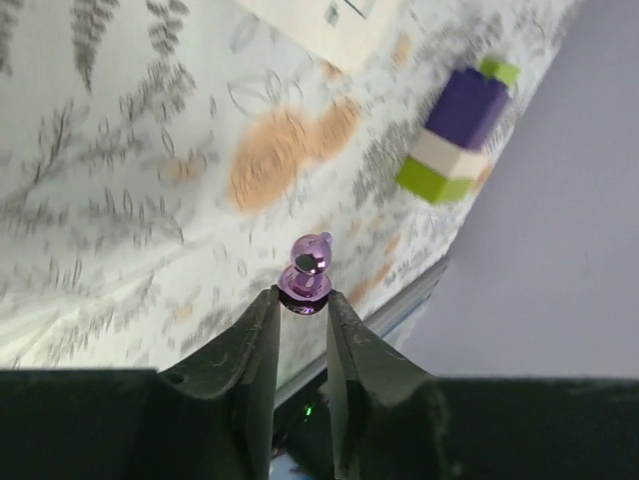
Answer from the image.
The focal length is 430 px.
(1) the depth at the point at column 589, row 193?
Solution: 47.8 cm, roughly.
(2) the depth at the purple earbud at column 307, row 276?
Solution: 14.1 cm, roughly.
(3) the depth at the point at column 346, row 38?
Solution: 16.7 cm, roughly.
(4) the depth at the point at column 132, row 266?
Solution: 15.2 cm, roughly.
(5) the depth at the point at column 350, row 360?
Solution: 8.5 cm, roughly.
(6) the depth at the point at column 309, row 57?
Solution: 15.8 cm, roughly.
